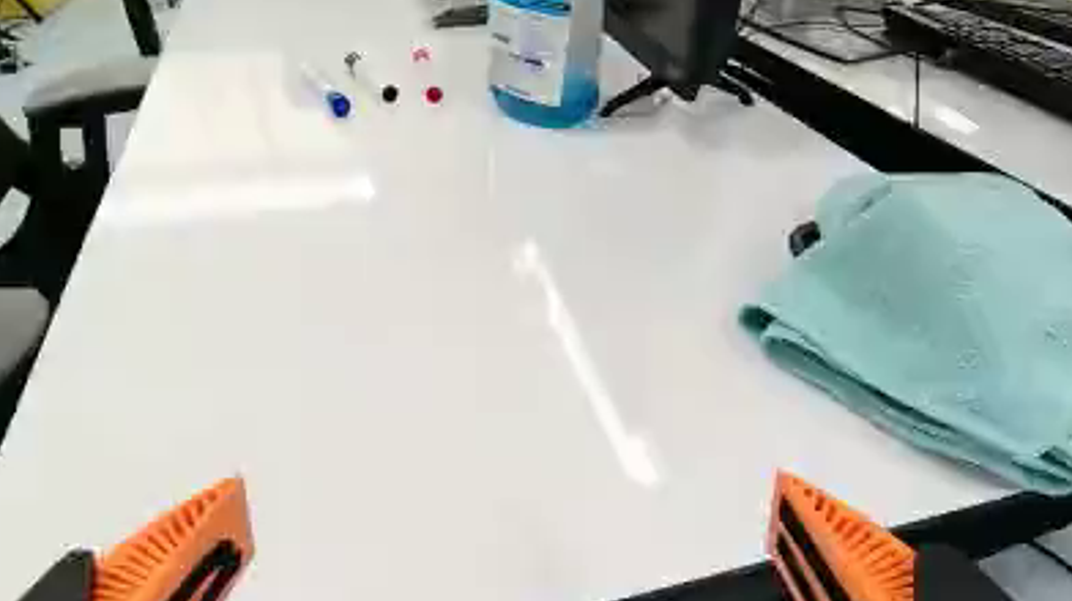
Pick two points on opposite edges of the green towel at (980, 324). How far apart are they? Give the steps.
Physical size ≈ 13.7 cm
Endpoints: (909, 441), (1052, 208)
Size in pixels = sqrt((1052 - 909)^2 + (441 - 208)^2) = 273 px
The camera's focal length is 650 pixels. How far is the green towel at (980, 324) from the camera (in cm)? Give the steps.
Distance from the camera = focal length * physical size / size in pixels = 650 * 13.7 / 273 = 32.6 cm
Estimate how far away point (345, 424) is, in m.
0.311
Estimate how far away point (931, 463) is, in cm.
29.7
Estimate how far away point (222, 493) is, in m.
0.168
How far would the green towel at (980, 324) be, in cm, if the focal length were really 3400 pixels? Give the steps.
Distance from the camera = focal length * physical size / size in pixels = 3400 * 13.7 / 273 = 170.6 cm
